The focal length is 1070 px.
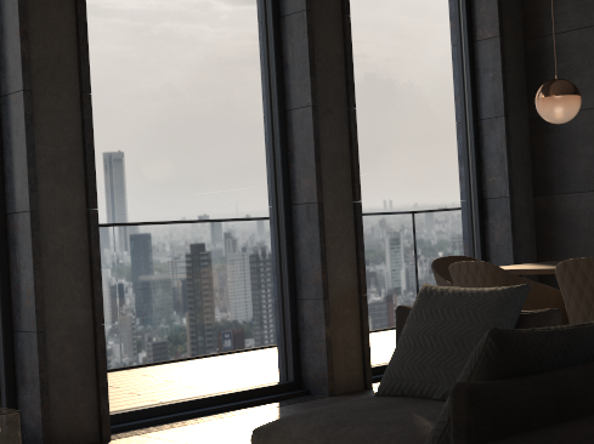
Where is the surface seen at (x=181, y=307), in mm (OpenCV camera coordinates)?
(-670, 499, 6297)

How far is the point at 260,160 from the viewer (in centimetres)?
674

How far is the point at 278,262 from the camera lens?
267 inches

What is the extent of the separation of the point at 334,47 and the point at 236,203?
1.19 metres

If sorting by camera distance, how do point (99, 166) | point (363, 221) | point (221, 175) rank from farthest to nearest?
point (363, 221)
point (221, 175)
point (99, 166)

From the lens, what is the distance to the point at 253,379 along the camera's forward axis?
21.7 feet

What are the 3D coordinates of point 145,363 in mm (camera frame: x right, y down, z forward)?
(-855, 800, 6116)

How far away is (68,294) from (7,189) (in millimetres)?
616

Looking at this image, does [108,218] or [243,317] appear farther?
[243,317]

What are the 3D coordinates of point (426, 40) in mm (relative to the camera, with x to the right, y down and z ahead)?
(952, -1328, 7811)

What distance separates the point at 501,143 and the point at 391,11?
1.29 meters

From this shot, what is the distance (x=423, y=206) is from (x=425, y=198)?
2.7 inches

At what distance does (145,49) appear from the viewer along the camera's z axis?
6224 millimetres

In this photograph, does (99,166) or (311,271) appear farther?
(311,271)

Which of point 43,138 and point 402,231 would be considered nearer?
point 43,138

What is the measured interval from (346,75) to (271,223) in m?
1.07

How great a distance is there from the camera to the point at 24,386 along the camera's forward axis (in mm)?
5487

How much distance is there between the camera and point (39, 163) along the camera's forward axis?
546cm

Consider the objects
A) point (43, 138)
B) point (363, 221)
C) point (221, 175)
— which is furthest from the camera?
point (363, 221)

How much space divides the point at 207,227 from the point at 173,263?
0.33 metres

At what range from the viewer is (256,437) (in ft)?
12.4

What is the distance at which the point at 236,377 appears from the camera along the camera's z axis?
6.53 meters

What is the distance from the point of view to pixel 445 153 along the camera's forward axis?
25.9 ft
